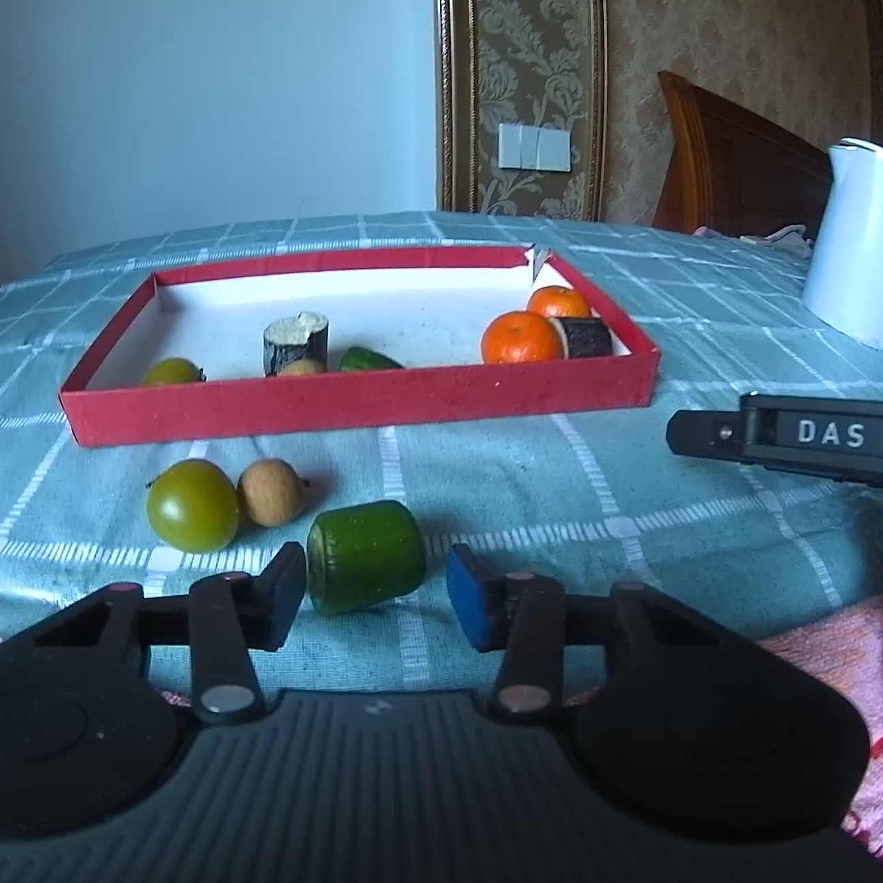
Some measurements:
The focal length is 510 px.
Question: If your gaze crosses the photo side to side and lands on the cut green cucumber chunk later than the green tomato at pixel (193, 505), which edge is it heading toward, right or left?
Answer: right

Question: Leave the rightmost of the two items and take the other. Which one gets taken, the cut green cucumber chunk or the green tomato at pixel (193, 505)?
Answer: the green tomato

